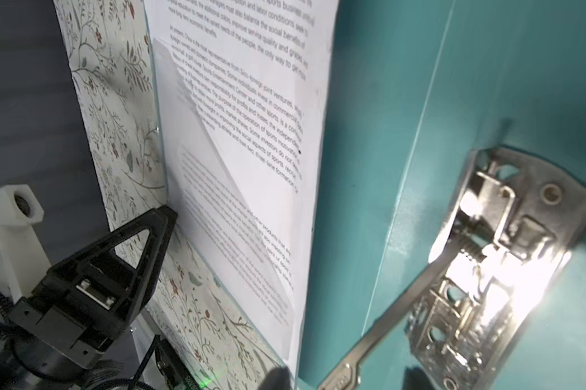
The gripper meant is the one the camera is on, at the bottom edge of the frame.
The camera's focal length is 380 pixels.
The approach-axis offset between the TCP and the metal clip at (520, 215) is 33 mm.
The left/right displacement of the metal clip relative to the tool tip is 53 mm right.
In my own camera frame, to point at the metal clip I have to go up.
